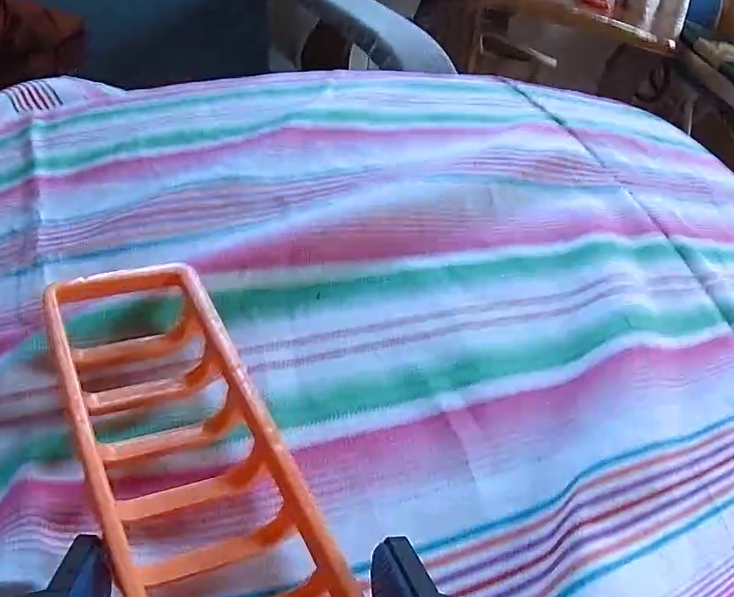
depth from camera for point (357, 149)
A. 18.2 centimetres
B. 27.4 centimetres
B
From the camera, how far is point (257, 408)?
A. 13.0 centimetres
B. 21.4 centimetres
A
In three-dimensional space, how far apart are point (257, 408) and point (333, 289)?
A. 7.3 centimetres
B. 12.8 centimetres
A
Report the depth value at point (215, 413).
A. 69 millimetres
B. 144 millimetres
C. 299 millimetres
B
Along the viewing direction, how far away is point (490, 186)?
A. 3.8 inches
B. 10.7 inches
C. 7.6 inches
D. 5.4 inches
B
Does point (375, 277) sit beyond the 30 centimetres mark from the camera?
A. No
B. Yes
A
